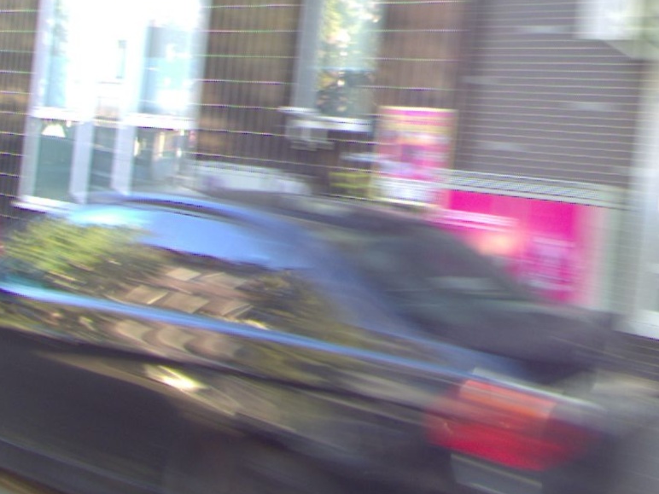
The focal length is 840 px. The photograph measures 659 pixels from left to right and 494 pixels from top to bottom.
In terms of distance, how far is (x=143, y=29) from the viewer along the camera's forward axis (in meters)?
10.1

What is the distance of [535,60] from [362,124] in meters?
1.86

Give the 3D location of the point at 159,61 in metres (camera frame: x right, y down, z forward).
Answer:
(-1.87, -2.03, 9.94)

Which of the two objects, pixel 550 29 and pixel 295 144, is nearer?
pixel 550 29

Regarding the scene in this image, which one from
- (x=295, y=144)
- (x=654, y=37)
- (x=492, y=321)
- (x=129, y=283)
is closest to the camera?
(x=492, y=321)

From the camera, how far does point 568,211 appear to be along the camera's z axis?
591 cm

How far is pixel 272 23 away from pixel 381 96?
5.18ft

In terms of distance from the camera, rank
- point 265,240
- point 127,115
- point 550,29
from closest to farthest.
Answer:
point 265,240 < point 550,29 < point 127,115

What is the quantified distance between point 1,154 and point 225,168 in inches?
178

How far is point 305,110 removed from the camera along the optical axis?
8701 millimetres

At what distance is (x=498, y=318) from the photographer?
124 inches

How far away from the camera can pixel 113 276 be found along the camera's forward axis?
3637 millimetres

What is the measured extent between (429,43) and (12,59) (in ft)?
21.0

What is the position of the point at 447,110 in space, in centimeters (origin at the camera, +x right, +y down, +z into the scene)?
(103, -115, 726)

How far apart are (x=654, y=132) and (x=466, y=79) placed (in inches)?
69.1

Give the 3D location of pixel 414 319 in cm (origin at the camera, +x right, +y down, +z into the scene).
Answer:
(31, 25, 301)

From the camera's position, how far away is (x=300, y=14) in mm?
8540

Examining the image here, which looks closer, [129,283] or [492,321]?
[492,321]

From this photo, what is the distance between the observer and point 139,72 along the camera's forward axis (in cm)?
1006

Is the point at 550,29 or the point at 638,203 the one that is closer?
the point at 638,203

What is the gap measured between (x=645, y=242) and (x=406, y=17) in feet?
9.81

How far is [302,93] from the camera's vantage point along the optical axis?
868cm

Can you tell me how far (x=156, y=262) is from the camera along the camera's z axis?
3764mm
